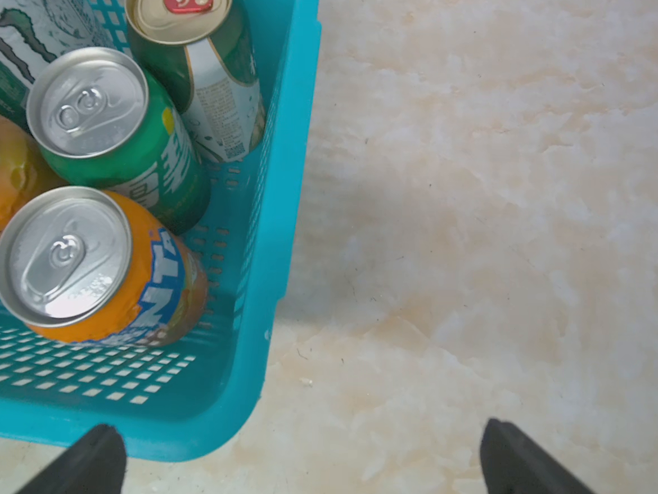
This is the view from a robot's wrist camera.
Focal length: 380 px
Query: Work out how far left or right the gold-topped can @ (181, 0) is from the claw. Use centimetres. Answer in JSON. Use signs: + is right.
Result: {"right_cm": -6.3}
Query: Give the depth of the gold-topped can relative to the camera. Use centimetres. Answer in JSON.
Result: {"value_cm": 18.7}
